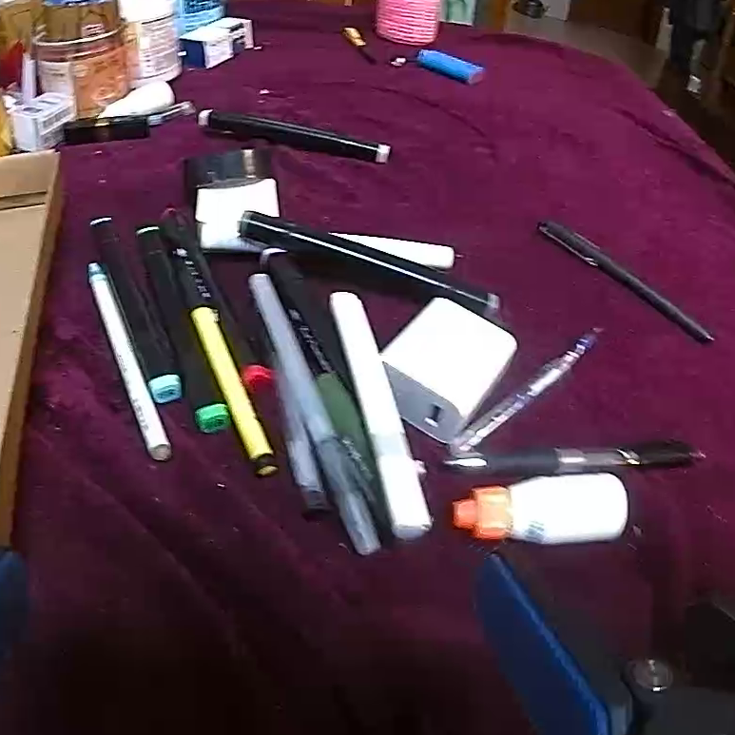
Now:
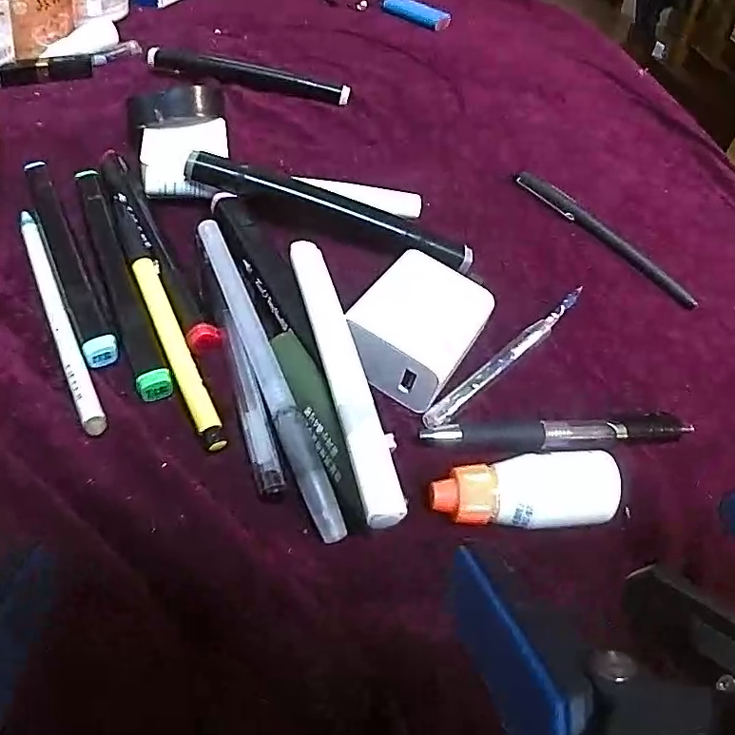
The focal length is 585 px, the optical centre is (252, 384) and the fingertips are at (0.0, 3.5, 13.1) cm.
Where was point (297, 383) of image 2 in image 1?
[337, 417]
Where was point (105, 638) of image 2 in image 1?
[165, 640]
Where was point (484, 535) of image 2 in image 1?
[504, 550]
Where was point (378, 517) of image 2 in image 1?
[404, 531]
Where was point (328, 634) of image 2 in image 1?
[363, 637]
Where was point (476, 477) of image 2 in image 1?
[494, 498]
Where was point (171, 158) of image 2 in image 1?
[225, 216]
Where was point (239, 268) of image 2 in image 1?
[287, 316]
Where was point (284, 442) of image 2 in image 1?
[325, 467]
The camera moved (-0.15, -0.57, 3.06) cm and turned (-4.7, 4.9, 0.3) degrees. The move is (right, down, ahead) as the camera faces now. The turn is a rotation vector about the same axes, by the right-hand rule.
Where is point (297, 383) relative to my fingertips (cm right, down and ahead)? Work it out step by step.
In image 1: (337, 417)
Lens distortion: small
Without the rotation = (337, 417) rotated by (4.7, -4.9, -0.3) degrees = (286, 369)
Shift in y = 369 − 383 = -14 px
Pixels from centre = 369 − 384 = -15 px
Depth = (focal length × move down − pixels from centre × move ahead) / shift = (585 × (-0.57) − (-15) × 3.06) / (-14) = (-333.45 − (-45.9)) / (-14) = -287.55 / (-14) = 20.5 cm
Right of the camera = (x − centre x) × depth / focal length = (297 − 252) × 20.5 / 585 = 1.6 cm
Down from the camera = (y − centre y) × depth / focal length = (383 − 384) × 20.5 / 585 = 0.0 cm
Offset = (right, down, depth) − fingertips = (1.6, 0.0, 20.5) − (0.0, 3.5, 13.1) = (1.6, -3.5, 7.4) cm
If I closed now, would that point be between the fingertips? no
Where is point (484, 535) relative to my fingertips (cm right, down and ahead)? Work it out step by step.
In image 1: (504, 550)
Lens distortion: too large to triangulate
Estimated depth ≈ 19.5 cm
Right of the camera ≈ 8.4 cm
Down from the camera ≈ 5.5 cm
Offset = (right, down, depth) − fingertips = (8.4, 5.5, 19.5) − (0.0, 3.5, 13.1) = (8.4, 2.0, 6.4) cm
If I closed now, would that point be between the fingertips? no
